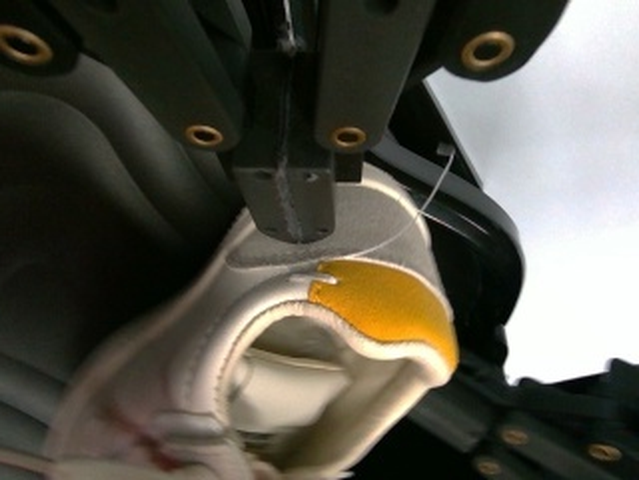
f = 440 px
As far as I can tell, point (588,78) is 221 mm from the camera.
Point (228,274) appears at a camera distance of 131 mm.
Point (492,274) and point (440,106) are 107 mm apart.
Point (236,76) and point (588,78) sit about 223 mm from each other.
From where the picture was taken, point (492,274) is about 180 mm away.
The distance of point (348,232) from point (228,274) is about 39 mm.
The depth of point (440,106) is 238 mm.
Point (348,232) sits 120 mm from the camera.
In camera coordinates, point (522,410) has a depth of 124 mm.
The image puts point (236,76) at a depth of 72 mm.
